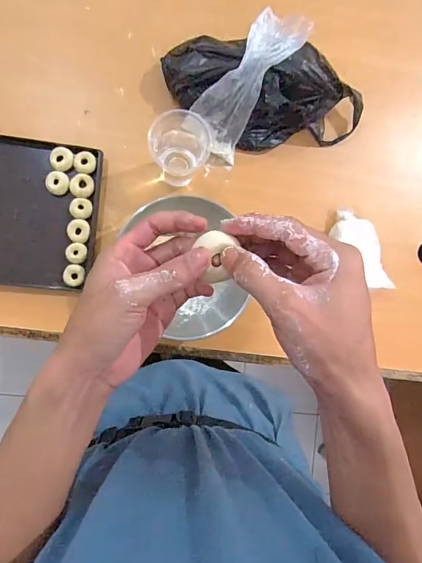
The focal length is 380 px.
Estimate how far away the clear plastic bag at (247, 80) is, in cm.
59.9
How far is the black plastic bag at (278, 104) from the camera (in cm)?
62.6
